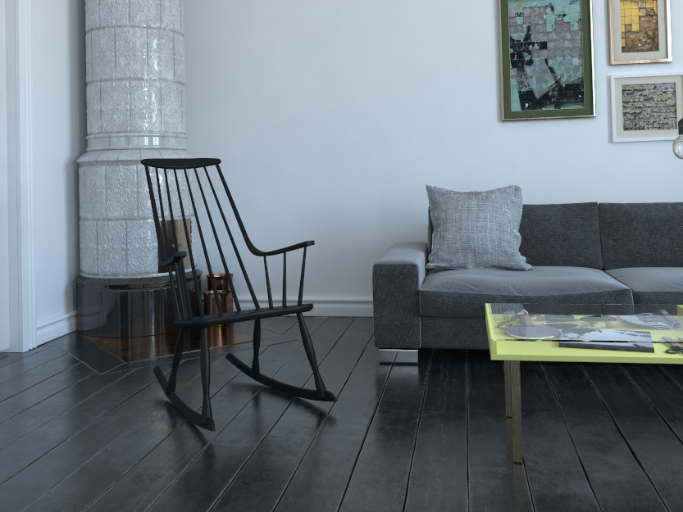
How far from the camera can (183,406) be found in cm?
287

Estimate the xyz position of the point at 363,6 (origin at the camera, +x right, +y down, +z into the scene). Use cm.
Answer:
(14, -160, 448)

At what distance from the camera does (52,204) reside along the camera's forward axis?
420 cm

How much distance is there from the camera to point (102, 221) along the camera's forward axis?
4222 millimetres

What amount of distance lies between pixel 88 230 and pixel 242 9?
173 centimetres

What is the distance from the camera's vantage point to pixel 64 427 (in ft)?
9.07

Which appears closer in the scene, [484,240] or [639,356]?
[639,356]

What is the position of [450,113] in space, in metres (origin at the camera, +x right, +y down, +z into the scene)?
(0.69, -0.89, 4.47)

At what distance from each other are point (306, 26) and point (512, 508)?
338 cm

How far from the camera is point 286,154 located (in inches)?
184

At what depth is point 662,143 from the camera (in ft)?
14.1

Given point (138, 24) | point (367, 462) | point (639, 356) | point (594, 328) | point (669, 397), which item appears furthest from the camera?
point (594, 328)

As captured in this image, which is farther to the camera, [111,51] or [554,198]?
[554,198]

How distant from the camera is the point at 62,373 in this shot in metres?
3.51

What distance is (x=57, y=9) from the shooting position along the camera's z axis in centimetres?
415

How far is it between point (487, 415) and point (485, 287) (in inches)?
31.6

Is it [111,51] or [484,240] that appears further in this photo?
[111,51]

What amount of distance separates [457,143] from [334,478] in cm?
271

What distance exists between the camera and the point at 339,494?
85.0 inches

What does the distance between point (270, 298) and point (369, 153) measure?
68.5 inches

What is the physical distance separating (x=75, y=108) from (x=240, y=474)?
2938 millimetres

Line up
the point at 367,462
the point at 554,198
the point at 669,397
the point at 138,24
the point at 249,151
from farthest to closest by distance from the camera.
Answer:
the point at 249,151 → the point at 554,198 → the point at 138,24 → the point at 669,397 → the point at 367,462

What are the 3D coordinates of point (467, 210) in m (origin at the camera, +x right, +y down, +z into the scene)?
(0.68, -0.25, 3.90)
